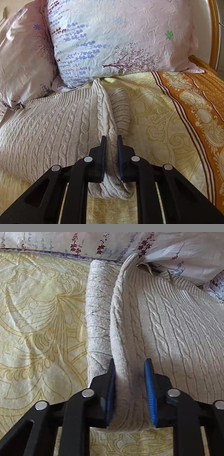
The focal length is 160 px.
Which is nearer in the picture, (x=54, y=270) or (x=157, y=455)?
(x=157, y=455)

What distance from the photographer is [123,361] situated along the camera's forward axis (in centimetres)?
11.8

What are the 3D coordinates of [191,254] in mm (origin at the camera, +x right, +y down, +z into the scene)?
(128, -146, 200)

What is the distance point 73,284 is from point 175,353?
0.14m

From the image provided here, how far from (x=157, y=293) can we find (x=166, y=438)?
0.18 m

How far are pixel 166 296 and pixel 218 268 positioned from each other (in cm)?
16.7

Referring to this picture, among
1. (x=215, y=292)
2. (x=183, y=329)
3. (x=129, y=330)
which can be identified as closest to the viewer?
(x=129, y=330)

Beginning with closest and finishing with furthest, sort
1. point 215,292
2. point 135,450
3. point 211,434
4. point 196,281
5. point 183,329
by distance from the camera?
1. point 211,434
2. point 135,450
3. point 183,329
4. point 196,281
5. point 215,292

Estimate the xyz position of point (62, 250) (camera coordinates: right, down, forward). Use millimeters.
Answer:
(-76, -131, 187)

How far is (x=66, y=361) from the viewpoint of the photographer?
13.0 cm

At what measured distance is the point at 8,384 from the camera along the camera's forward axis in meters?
0.10

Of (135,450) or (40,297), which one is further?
(40,297)

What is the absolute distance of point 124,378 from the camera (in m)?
0.11

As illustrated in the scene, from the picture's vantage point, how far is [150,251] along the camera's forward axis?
20.2cm

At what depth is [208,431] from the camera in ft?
0.19

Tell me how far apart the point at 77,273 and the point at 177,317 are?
145 mm

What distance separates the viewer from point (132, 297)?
0.571 feet

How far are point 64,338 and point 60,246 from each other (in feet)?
0.45

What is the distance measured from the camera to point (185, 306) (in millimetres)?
209

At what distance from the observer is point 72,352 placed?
138 mm

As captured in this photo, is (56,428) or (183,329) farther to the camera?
(183,329)

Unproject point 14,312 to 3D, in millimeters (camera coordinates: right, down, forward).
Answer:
(-100, -28, 134)

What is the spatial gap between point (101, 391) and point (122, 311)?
9.2cm
